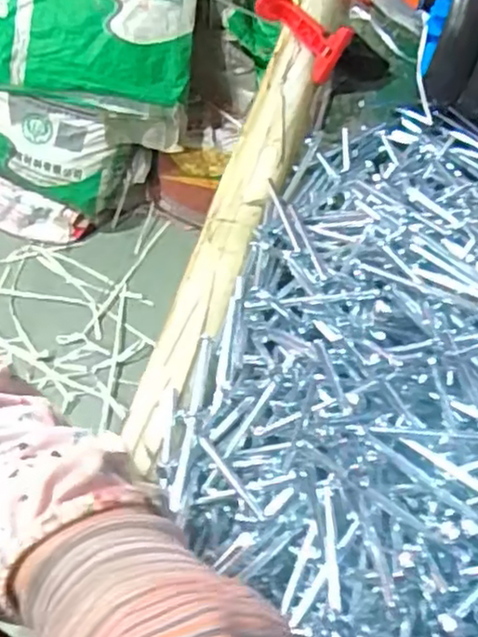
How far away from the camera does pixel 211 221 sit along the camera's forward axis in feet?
1.743

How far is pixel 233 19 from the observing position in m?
1.237

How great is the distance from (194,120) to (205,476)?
1.028m

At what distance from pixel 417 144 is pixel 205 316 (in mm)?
257

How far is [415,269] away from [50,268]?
41.29 inches

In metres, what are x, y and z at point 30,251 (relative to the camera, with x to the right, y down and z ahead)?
(-0.405, -0.132, 1.386)

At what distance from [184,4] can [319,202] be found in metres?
0.774

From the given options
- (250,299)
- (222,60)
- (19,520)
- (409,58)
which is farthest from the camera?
(222,60)

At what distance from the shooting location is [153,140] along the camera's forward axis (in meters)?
1.258

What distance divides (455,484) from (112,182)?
42.05 inches

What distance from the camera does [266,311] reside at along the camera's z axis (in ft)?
1.561

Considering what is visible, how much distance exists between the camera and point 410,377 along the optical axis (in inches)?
15.43

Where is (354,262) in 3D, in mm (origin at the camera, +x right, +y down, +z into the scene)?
(77, -37, 458)

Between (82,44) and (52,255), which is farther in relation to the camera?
(52,255)

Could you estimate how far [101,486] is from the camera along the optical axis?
28.8cm

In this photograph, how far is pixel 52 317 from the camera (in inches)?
51.74

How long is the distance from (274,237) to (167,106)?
770 millimetres

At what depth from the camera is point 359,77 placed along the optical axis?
0.653 metres

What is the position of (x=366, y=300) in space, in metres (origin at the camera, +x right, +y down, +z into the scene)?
(0.081, -0.011, 0.437)

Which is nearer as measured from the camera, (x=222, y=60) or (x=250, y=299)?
(x=250, y=299)

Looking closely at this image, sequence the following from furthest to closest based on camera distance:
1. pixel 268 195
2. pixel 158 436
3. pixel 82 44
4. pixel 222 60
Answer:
pixel 222 60 → pixel 82 44 → pixel 268 195 → pixel 158 436

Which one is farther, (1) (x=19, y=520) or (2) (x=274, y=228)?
(2) (x=274, y=228)

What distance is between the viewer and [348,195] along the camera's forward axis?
0.539 m
